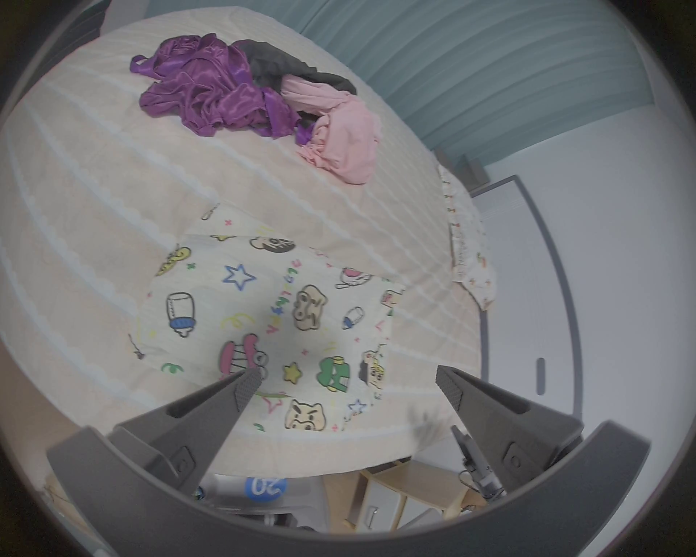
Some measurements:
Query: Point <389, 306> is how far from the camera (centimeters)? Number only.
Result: 26.8
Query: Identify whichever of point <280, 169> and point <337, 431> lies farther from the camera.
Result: point <280, 169>
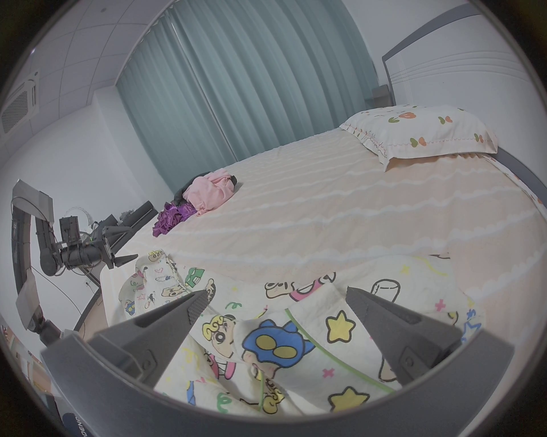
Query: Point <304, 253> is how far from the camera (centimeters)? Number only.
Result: 19.5
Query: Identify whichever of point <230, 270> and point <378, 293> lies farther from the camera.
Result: point <230, 270>
